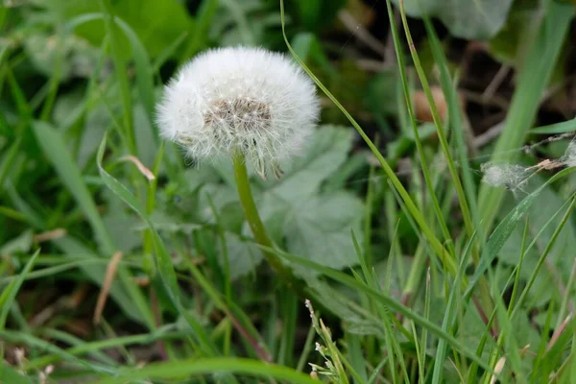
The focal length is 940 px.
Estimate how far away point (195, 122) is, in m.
0.248
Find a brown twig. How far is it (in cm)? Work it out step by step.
Location: (107, 286)
Endpoints: (94, 323), (117, 252)
Apparent size = √((117 − 94)² + (323 − 252)²) = 75 px
Real size ≈ 2.4 cm
Distance from the camera = focal length × real size / apparent size = 940 × 2.4 / 75 = 30.1 cm
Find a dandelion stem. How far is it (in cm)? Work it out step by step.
Location: (257, 222)
Endpoints: (232, 155), (300, 295)
Apparent size = √((300 − 232)² + (295 − 155)²) = 156 px
Real size ≈ 4.4 cm
Distance from the camera = focal length × real size / apparent size = 940 × 4.4 / 156 = 26.5 cm
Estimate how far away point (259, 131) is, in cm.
24.7
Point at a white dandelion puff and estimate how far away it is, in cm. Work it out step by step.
Location: (240, 107)
Endpoints: (159, 105), (319, 110)
Apparent size = √((319 − 159)² + (110 − 105)²) = 160 px
Real size ≈ 4.2 cm
Distance from the camera = focal length × real size / apparent size = 940 × 4.2 / 160 = 24.7 cm
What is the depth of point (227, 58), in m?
0.252
